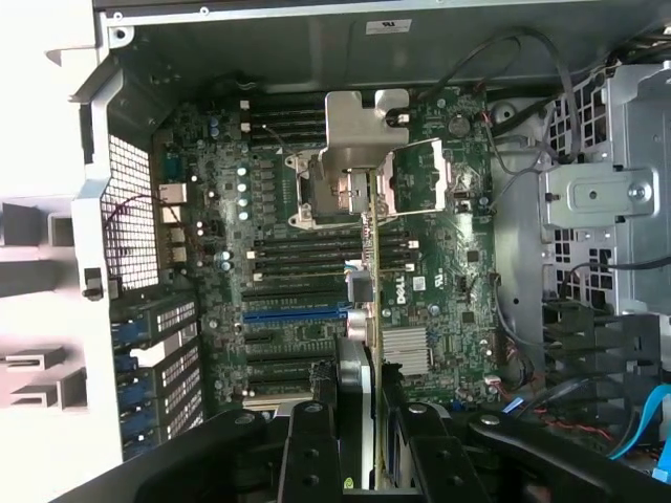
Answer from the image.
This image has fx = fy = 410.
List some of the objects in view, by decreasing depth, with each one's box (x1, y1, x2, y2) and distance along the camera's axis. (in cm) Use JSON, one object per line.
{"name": "black cable", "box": [491, 95, 558, 137], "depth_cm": 39.8}
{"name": "black cable", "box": [486, 85, 562, 103], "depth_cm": 39.5}
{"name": "black cable", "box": [513, 348, 535, 391], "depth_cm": 39.3}
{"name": "silver heatsink", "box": [383, 326, 429, 376], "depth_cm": 39.0}
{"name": "green motherboard", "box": [160, 88, 497, 414], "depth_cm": 38.8}
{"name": "black cable", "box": [416, 28, 525, 102], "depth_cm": 32.5}
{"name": "gray metal bracket", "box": [541, 162, 657, 228], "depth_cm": 31.3}
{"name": "black cable", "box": [622, 42, 671, 64], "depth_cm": 29.9}
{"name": "black cable", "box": [515, 375, 637, 456], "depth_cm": 29.4}
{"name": "black cable", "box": [558, 256, 671, 300], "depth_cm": 29.1}
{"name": "blue cable", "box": [610, 385, 671, 474], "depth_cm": 29.1}
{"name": "gray metal bracket", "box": [320, 89, 409, 176], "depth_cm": 13.6}

